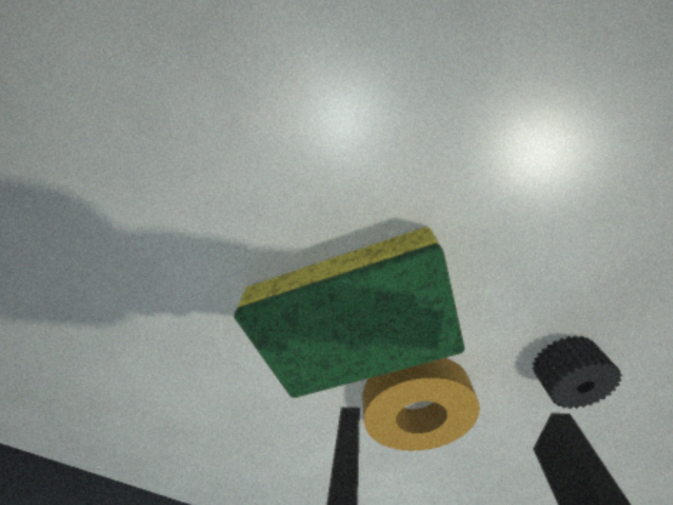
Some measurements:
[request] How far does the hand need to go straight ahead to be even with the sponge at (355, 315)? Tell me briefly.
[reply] Something like 1.8 inches.
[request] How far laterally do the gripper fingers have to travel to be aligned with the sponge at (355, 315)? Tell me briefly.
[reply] Close to 1.4 inches to the left.
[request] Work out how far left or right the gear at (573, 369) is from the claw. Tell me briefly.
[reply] Around 3.3 inches to the right.
